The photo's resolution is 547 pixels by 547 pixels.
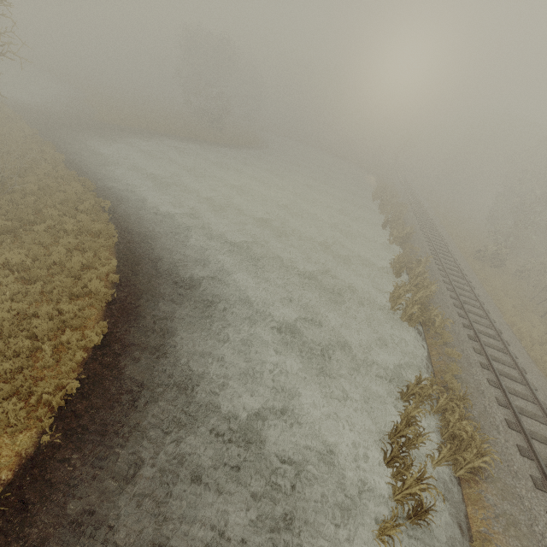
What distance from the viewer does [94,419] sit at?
7.43 metres

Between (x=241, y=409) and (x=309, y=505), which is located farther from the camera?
(x=241, y=409)

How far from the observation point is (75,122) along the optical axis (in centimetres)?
2861

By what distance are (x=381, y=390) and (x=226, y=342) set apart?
6601mm

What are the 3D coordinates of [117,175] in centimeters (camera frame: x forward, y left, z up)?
(2084, 1189, 746)

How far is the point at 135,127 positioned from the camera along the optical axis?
33.5 m

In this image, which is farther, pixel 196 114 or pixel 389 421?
pixel 196 114

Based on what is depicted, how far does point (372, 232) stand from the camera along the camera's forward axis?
26.8m

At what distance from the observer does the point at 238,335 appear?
37.2 feet

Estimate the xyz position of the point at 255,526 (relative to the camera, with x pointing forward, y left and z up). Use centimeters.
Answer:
(664, 43, -615)

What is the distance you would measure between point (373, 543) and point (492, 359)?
1057 cm

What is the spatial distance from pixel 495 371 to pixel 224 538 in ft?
41.9

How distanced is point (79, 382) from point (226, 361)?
4.49m

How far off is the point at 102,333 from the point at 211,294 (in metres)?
4.67

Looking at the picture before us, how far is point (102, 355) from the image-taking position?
890 centimetres

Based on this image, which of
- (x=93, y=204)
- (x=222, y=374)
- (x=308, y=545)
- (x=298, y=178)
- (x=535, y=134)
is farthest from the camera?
(x=535, y=134)

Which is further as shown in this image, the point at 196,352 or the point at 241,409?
the point at 196,352

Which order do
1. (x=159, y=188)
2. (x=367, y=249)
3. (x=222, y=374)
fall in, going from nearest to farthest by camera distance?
(x=222, y=374), (x=159, y=188), (x=367, y=249)

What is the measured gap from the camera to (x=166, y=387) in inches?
343

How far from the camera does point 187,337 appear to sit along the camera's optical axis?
34.5ft

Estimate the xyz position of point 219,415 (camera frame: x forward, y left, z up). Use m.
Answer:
(8.51, 1.69, -4.43)
